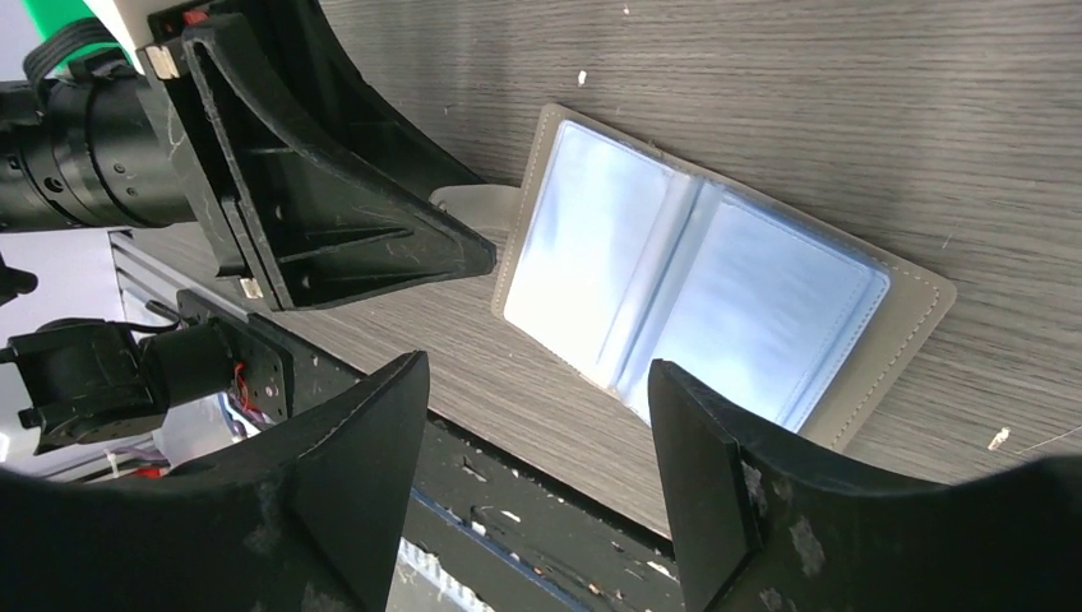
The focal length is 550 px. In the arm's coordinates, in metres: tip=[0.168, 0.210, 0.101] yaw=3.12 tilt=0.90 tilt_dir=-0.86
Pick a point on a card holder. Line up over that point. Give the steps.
Card holder: at (666, 267)
Going straight down, the gripper lands at: (663, 314)
Gap right in the picture ≈ 0.001 m
Gap up in the picture ≈ 0.018 m
Picture right, in the arm's axes = (cos(yaw), sin(yaw)) = (cos(3.12), sin(3.12)) = (-1.000, 0.022)
Picture up, in the arm's axes = (-sin(yaw), cos(yaw)) = (-0.022, -1.000)
Move = gap right × picture right + gap up × picture up = 0.001 × (-1.000, 0.022) + 0.018 × (-0.022, -1.000) = (-0.001, -0.018) m
New position = tip + move = (0.168, 0.210) + (-0.001, -0.018) = (0.167, 0.192) m
Length of the move = √((-0.001)² + (-0.018)²) = 0.018 m
Lined up before moving (within 0.02 m)? 0.018 < 0.02, so yes
